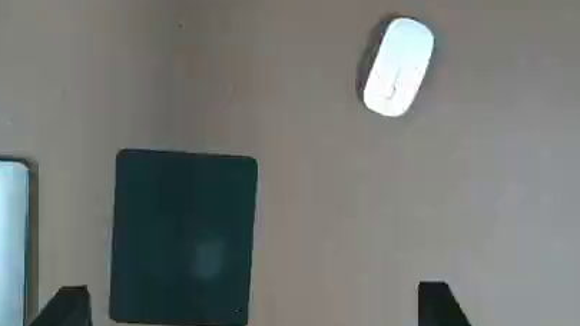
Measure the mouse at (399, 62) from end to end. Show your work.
Actual span ≈ 11.3 cm
Opposite edges: (378, 113), (417, 21)
Span in pixels = sqrt((417 - 378)^2 + (113 - 21)^2) = 100 px
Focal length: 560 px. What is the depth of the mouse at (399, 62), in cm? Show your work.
Depth = focal length * actual span / span in pixels = 560 * 11.3 / 100 = 63.3 cm
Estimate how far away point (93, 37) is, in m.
0.631
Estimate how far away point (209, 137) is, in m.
0.641
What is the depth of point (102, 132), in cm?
63.8
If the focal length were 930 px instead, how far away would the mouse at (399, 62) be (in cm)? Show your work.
Depth = focal length * actual span / span in pixels = 930 * 11.3 / 100 = 105.1 cm
